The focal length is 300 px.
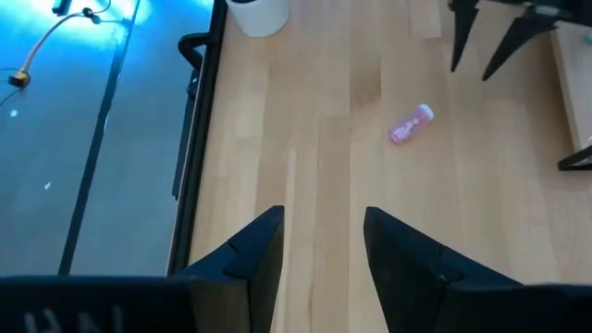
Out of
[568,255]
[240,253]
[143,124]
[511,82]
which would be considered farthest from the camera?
[143,124]

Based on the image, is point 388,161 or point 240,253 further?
point 388,161

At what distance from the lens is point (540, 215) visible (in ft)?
1.178

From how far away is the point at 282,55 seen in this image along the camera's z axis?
52.8cm

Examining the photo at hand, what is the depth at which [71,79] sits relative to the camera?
6.318 feet

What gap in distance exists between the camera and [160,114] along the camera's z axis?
5.418ft

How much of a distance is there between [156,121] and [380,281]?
177.2 centimetres

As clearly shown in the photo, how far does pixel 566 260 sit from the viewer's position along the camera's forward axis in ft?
1.114

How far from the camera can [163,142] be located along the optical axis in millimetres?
1584

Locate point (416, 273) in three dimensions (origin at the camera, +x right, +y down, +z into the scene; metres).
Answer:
(0.027, 0.024, 0.068)

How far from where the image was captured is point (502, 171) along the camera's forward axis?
1.261 ft

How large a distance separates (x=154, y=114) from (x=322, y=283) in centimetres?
158.6

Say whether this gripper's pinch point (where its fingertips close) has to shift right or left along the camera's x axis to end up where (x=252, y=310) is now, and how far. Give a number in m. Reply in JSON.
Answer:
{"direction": "left", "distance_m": 0.020}

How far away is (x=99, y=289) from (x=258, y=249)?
39 mm

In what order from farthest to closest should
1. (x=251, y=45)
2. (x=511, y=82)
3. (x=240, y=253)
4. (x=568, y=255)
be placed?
(x=251, y=45) → (x=511, y=82) → (x=568, y=255) → (x=240, y=253)

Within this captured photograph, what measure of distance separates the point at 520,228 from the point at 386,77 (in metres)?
0.274

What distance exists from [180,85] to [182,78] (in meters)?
0.049

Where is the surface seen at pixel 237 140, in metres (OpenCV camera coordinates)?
(-0.102, -0.049, 0.498)

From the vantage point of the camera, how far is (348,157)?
1.449 feet

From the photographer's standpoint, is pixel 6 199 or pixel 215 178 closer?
pixel 215 178

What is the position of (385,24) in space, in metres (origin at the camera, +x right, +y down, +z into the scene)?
(0.144, -0.241, 0.495)

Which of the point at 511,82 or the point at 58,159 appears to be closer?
the point at 511,82

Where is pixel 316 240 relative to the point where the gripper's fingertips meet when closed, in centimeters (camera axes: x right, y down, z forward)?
(1.5, 7.9, 30.7)

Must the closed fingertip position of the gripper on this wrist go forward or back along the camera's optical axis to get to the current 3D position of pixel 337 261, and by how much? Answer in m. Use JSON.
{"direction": "forward", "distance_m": 0.292}

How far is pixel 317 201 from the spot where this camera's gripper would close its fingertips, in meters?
0.325

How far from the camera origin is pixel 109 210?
1.539 m

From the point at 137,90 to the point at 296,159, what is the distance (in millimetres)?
1665
